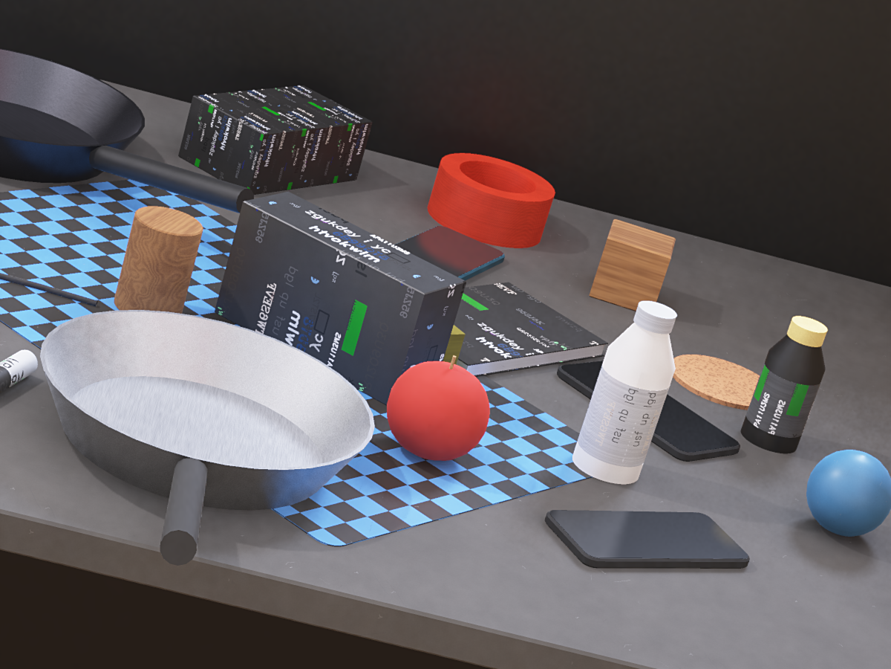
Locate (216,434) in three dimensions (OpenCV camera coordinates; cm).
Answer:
(-16.3, 7.1, 176.3)

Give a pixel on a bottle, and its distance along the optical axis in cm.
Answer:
[786,388], 201.1 cm

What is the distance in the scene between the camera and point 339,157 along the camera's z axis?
2.332m

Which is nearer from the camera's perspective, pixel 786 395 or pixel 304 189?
pixel 786 395

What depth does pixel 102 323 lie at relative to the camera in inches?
70.75

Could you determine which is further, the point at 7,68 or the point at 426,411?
the point at 7,68

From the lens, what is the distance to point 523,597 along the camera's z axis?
167.4 centimetres

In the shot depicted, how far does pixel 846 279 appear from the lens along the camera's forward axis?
2504mm

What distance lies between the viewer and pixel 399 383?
1816 millimetres

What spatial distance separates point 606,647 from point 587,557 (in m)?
0.112

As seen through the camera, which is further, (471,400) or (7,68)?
(7,68)

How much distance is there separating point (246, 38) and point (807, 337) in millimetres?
707

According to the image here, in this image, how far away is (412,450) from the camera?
5.947ft

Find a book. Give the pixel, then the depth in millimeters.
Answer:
[517,332], 2081 millimeters

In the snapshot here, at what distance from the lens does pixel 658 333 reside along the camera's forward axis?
1850mm

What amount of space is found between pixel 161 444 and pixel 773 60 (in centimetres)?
94.5

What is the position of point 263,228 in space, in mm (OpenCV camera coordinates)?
(-142, -83, 1933)

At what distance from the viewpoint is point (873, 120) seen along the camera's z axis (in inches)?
96.67

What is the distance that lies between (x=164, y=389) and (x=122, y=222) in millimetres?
330
